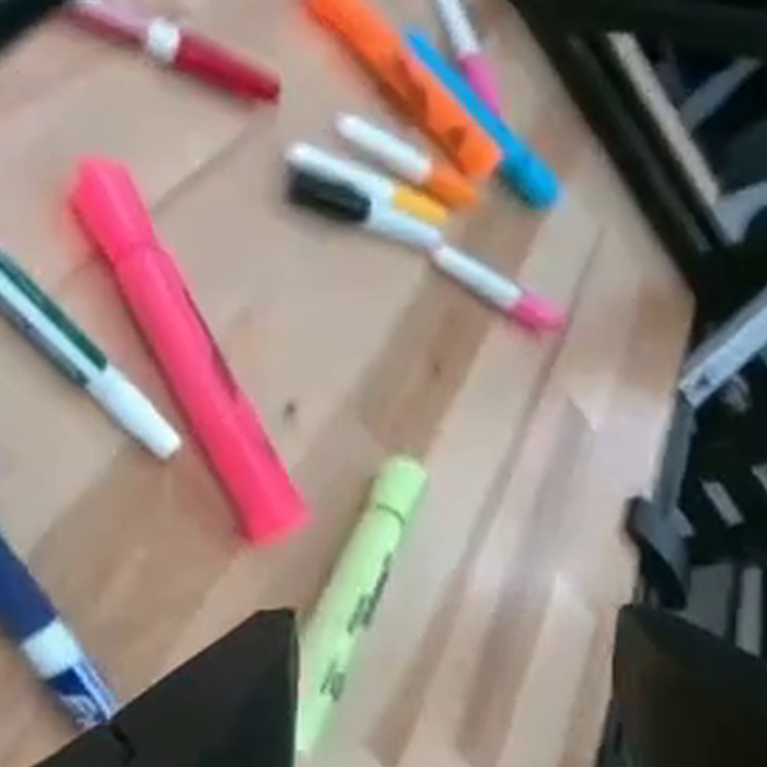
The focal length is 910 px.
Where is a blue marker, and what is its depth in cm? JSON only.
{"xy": [529, 175], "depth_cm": 47.8}
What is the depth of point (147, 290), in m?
0.263
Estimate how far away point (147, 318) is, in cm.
26.4
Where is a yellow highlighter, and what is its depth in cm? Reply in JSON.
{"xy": [341, 613], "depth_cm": 27.5}
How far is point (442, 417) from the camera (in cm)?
37.4
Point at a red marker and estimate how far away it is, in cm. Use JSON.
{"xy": [181, 46], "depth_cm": 31.1}
